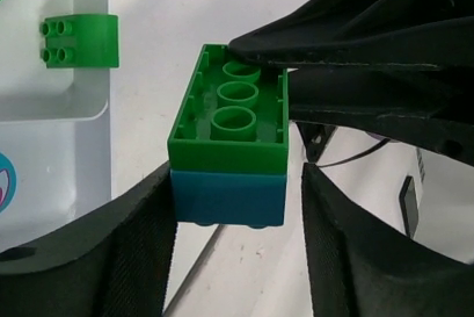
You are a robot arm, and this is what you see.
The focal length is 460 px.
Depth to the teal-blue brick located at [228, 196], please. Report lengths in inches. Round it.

5 in

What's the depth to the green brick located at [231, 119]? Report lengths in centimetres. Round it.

13 cm

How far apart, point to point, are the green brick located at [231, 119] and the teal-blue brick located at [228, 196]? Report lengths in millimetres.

22 mm

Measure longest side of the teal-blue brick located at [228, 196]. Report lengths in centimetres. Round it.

3 cm

